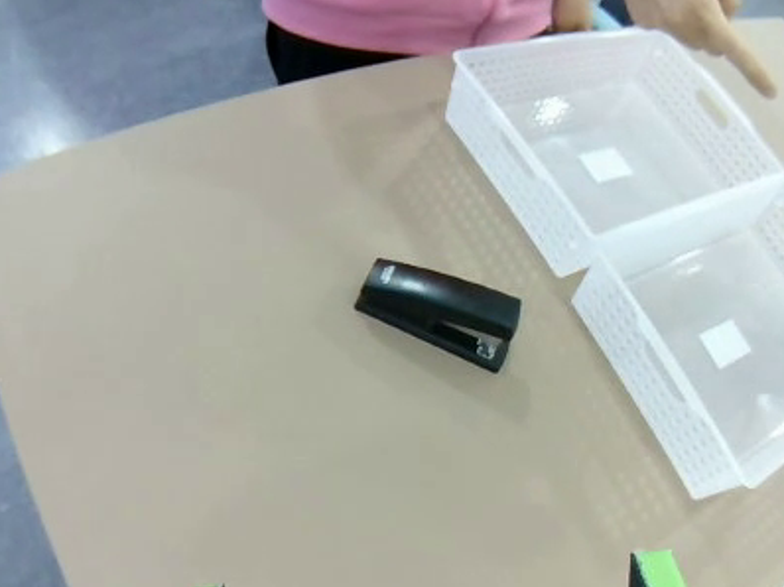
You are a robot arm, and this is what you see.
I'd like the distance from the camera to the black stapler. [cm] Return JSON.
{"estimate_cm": 50.0}
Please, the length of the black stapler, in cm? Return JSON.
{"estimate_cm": 11.2}
